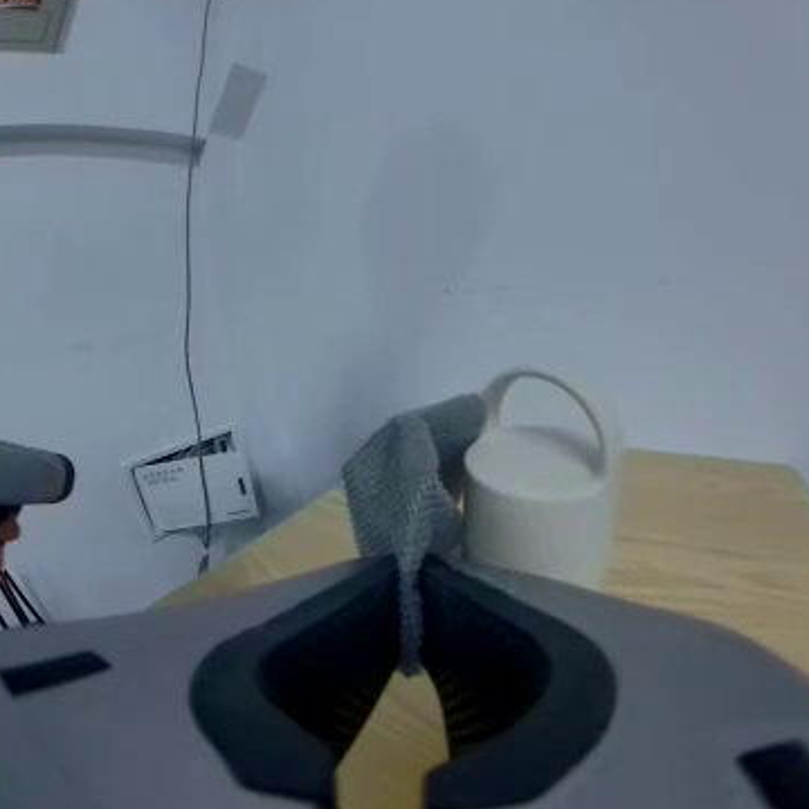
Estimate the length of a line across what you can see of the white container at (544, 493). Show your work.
Actual size ≈ 5.3 cm
Edge pixels: (464, 459), (618, 490)
Apparent size = √((618 - 464)² + (490 - 459)²) = 157 px
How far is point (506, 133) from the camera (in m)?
0.425
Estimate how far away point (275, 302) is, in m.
0.818
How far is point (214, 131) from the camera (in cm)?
69.1
